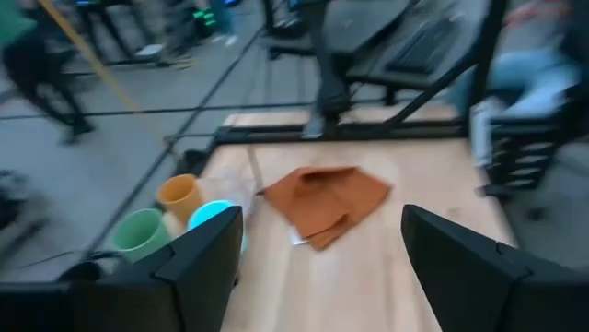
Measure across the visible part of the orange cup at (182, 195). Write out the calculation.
Real size ≈ 7.7 cm
Edge pixels: (168, 211), (197, 181)
Size in pixels = √((197 - 168)² + (211 - 181)²) = 42 px
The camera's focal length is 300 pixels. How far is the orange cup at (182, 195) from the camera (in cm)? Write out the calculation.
Depth = focal length × real size / size in pixels = 300 × 7.7 / 42 = 55.0 cm
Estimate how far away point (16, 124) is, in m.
3.456
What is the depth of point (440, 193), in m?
0.681
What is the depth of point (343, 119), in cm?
95.1
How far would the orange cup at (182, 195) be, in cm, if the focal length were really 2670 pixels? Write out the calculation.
Depth = focal length × real size / size in pixels = 2670 × 7.7 / 42 = 489.5 cm
